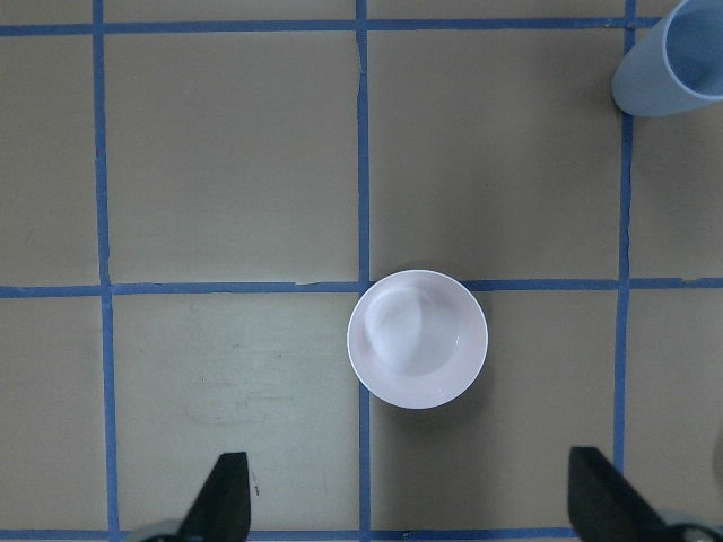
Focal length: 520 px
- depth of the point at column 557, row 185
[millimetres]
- 482 mm, roughly.
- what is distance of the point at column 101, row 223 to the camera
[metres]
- Close to 0.484 m.
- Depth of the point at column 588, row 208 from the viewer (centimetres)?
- Looks like 48.3 cm.
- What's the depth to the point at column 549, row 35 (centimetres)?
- Maybe 47.4 cm.
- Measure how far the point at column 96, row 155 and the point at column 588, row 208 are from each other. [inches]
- About 17.9 in, straight-line.
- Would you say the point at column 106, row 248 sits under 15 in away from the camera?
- No
